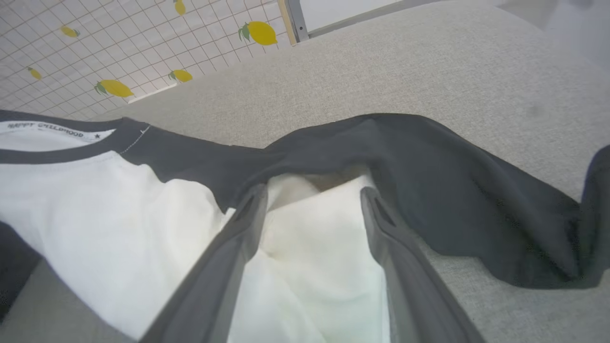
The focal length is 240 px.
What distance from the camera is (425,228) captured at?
0.16 meters

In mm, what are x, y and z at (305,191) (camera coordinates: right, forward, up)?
(-1, 184, -16)

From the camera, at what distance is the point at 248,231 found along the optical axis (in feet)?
0.26

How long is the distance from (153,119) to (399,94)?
0.33m

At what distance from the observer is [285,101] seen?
277mm

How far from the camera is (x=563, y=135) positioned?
0.616ft

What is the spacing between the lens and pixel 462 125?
0.685 feet

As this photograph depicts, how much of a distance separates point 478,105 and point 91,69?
1083 mm

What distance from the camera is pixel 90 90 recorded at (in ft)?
2.70

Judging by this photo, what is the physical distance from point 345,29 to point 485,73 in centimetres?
20.3

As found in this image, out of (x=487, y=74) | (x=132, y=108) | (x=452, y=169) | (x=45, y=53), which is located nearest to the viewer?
(x=452, y=169)

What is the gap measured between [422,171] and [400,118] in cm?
5.8

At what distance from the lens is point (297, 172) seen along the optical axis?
19.2 centimetres

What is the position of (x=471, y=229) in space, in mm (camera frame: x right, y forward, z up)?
(113, 159, -40)

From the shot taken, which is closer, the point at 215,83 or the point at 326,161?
the point at 326,161

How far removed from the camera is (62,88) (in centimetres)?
79.8

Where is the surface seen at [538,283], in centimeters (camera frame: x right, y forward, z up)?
(14.4, 14.0, -7.0)

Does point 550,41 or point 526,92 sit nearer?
point 526,92

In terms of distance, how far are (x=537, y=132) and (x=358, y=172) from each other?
15.8cm

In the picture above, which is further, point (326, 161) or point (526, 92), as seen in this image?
point (526, 92)

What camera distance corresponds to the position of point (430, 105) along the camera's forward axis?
22.7 centimetres

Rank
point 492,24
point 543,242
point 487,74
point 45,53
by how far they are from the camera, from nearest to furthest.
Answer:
point 543,242 < point 487,74 < point 492,24 < point 45,53

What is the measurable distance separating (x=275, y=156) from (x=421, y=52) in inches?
8.57
